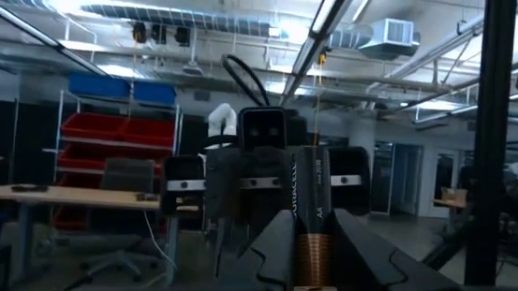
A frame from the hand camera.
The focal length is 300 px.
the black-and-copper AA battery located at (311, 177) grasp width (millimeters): 11
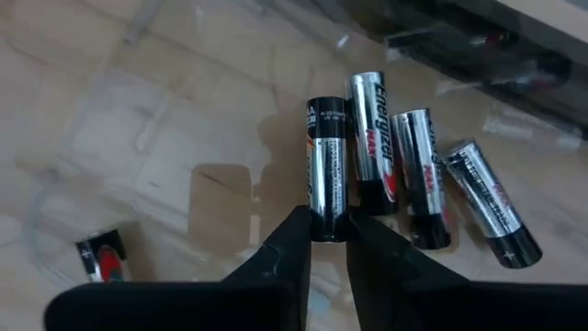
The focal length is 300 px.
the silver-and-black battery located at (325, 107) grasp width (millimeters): 13
